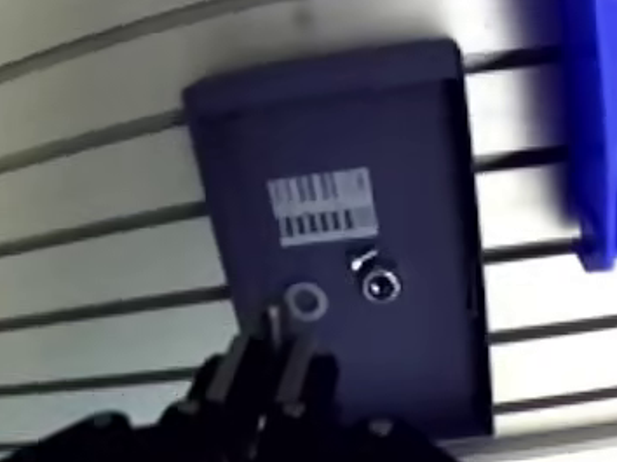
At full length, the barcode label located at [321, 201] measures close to 0.049 metres.
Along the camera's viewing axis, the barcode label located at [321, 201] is 0.327 metres out.
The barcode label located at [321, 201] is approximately 0.035 metres in width.
